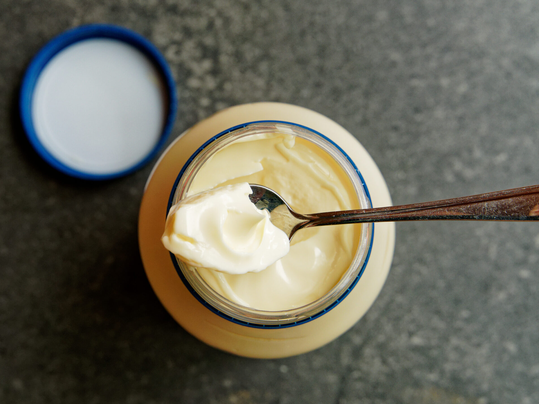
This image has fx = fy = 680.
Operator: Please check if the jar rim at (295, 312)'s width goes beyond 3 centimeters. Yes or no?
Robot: yes
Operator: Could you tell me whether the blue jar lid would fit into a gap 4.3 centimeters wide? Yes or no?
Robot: no
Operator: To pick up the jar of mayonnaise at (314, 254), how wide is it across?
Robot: 9.2 centimeters
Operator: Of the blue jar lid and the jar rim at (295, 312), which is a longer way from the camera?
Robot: the blue jar lid
